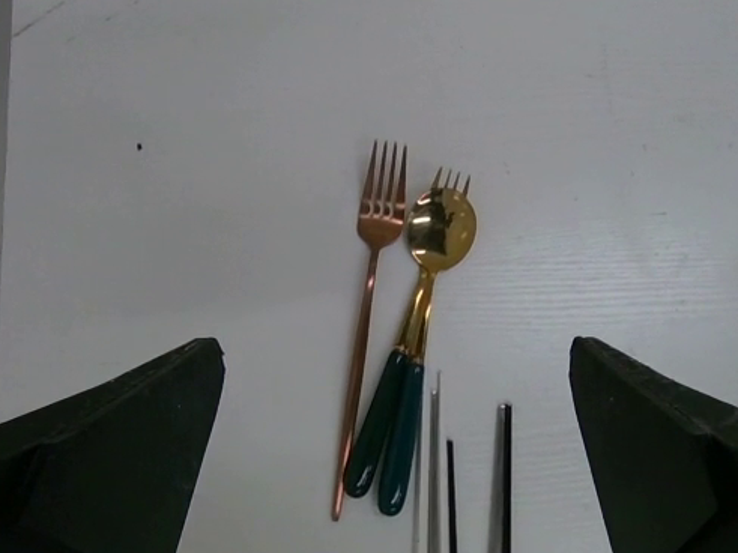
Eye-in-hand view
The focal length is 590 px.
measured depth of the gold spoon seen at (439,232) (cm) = 33.9
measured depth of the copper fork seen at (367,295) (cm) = 34.2
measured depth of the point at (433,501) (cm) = 32.3
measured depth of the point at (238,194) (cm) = 36.1
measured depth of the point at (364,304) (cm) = 34.1
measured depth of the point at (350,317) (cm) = 34.4
